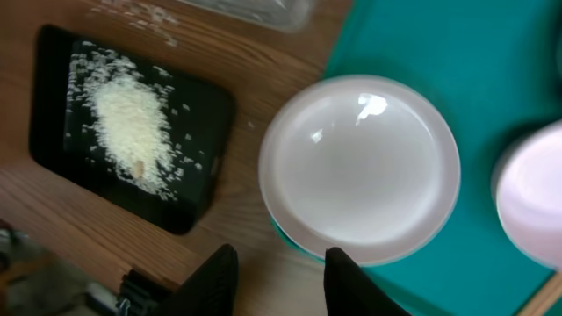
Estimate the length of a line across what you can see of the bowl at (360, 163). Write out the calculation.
True size ≈ 18.9 cm
Edges: (259, 170), (459, 170)
Apparent size = 459 - 259 = 200 px
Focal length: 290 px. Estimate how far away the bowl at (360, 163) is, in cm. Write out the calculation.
Depth = focal length * true size / apparent size = 290 * 18.9 / 200 = 27.4 cm
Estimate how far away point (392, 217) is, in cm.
29.1
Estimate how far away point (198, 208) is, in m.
0.357
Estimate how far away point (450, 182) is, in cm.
26.8
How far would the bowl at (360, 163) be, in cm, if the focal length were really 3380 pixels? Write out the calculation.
Depth = focal length * true size / apparent size = 3380 * 18.9 / 200 = 319.4 cm
